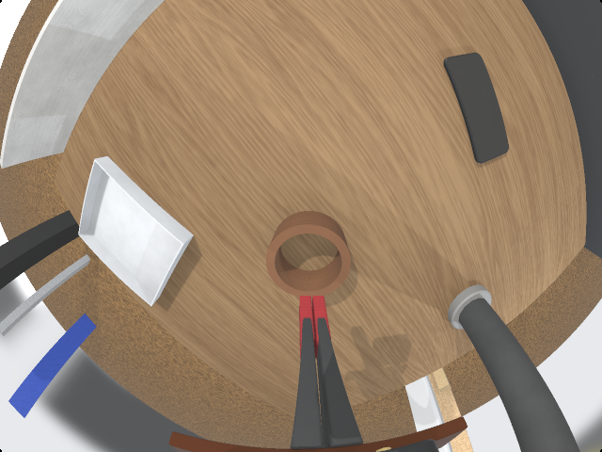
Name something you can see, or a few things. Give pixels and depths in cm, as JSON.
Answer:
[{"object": "phone", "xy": [478, 105], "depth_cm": 21.2}, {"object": "tray", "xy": [130, 231], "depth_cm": 31.2}]

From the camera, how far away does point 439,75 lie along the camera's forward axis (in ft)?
0.695

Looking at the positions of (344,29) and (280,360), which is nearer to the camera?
(344,29)

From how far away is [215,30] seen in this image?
207 mm

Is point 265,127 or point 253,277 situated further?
point 253,277

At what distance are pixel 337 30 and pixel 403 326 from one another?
0.448m

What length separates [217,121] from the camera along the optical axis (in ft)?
0.826

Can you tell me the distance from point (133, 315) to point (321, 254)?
2194 mm

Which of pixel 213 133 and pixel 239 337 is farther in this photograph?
pixel 239 337

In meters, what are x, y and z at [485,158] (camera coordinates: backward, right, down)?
(-0.235, 0.249, -0.091)

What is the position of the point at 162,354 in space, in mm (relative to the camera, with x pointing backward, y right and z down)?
(-1808, -1397, 1292)

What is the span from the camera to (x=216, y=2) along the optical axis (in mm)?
189

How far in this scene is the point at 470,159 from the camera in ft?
0.808

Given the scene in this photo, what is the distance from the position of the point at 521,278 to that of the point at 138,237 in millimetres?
708

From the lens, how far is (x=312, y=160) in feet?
0.868

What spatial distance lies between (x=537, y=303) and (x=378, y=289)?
2586mm

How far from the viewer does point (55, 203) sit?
1.285 metres

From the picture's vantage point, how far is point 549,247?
0.280m
